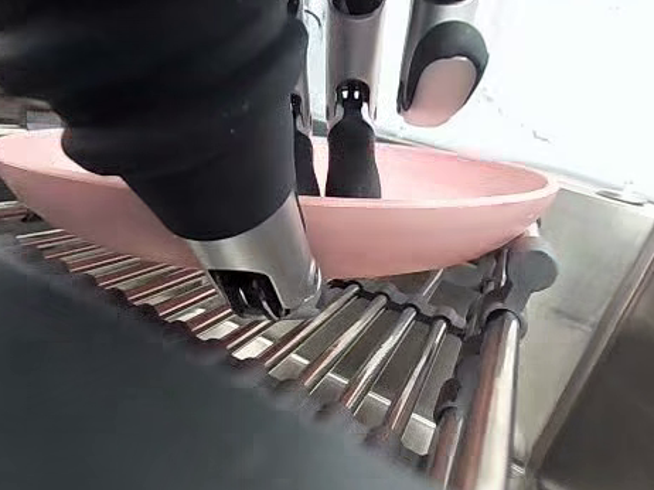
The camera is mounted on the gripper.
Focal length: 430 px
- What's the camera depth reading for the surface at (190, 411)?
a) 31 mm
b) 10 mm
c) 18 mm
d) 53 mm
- d
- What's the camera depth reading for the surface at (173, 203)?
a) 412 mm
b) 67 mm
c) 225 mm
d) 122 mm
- b
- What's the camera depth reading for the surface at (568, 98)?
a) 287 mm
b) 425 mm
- b
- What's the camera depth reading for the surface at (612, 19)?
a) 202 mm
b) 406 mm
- b
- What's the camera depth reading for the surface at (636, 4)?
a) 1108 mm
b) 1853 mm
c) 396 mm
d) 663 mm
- c
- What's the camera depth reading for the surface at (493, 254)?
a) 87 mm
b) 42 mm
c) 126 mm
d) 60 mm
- c
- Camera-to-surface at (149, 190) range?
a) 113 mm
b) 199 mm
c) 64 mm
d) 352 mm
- c
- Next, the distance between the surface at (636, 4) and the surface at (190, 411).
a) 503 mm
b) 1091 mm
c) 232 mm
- a
